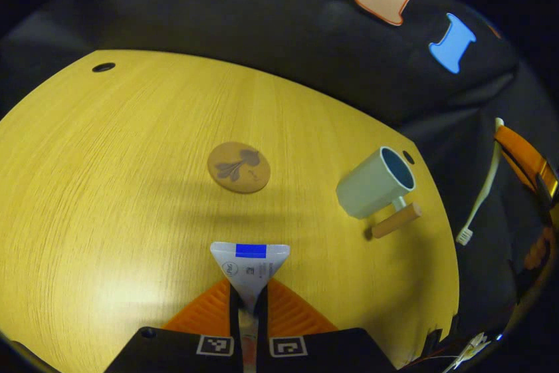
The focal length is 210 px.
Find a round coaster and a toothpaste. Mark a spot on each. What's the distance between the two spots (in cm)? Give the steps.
Round coaster: pixel (240, 169), depth ~ 28.1 cm
Toothpaste: pixel (248, 262), depth ~ 11.0 cm
Difference in the image plane ~ 8.1 cm
Depth difference = 28.1 - 11.0 = 17.1 cm
Straight-line distance = sqrt(difference in the image plane**2 + depth difference**2) = sqrt(8.1**2 + 17.1**2) = 18.9 cm
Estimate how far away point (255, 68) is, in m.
0.457
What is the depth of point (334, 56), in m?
0.388
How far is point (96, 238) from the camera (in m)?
0.166
